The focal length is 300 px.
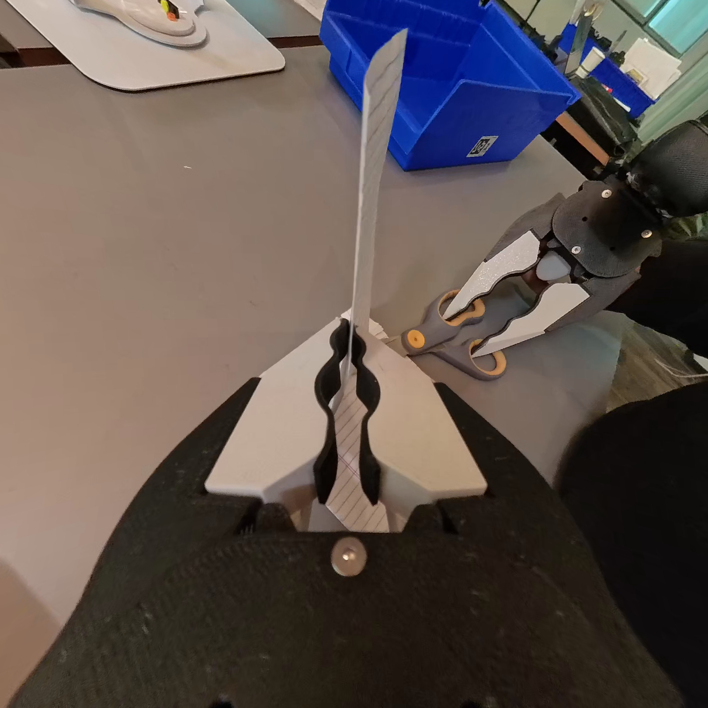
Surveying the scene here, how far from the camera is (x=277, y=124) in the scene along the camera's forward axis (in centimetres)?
31.7

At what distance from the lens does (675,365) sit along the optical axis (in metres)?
2.23

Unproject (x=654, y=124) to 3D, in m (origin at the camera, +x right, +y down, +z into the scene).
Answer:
(4.473, -3.414, 4.418)

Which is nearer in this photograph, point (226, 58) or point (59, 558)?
point (59, 558)

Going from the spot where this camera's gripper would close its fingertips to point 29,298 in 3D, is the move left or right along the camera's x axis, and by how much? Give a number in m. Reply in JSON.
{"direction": "left", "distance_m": 0.190}

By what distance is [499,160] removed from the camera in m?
0.47

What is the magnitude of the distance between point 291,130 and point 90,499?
1.196ft

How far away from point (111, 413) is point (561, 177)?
28.85 inches

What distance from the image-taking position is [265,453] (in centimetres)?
7.2

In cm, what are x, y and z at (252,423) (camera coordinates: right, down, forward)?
(-2.8, 1.9, 8.0)

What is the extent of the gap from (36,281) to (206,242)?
4.03 inches

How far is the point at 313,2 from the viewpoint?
454mm

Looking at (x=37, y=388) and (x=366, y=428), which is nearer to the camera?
(x=366, y=428)

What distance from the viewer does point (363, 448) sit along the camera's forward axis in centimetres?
8.2

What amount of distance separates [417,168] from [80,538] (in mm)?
451

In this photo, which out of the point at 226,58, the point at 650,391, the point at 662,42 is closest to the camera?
the point at 226,58

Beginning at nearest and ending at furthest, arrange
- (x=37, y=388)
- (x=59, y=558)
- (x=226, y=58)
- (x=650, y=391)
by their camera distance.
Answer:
(x=59, y=558), (x=37, y=388), (x=226, y=58), (x=650, y=391)

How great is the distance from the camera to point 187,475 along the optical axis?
2.64 inches

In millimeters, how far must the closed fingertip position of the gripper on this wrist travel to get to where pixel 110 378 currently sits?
146

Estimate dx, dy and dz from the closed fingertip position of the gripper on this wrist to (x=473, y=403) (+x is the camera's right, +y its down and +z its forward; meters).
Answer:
(0.105, 0.058, 0.109)

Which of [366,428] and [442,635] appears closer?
[442,635]

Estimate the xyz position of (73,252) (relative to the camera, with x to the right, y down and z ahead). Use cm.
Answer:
(-18.2, -6.6, 19.3)

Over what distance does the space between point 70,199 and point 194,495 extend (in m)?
0.26

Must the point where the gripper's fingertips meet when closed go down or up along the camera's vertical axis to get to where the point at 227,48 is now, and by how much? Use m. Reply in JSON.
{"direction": "up", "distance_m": 0.327}

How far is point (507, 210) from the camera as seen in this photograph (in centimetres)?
42.3

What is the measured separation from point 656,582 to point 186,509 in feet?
0.89

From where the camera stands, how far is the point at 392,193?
13.48 inches
